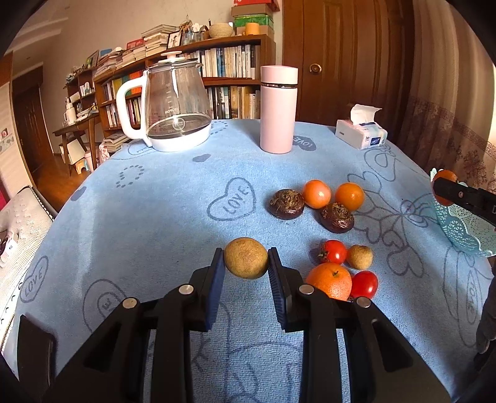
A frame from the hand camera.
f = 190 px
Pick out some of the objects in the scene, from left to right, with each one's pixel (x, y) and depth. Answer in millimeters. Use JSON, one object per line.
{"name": "glass electric kettle", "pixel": [175, 110], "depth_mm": 310}
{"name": "wooden bookshelf", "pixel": [267, 48], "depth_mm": 710}
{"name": "pink thermos bottle", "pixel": [279, 90], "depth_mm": 264}
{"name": "red cherry tomato", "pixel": [332, 251], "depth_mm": 158}
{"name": "tissue pack", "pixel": [361, 131], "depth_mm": 352}
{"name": "red cherry tomato", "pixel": [365, 283], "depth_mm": 126}

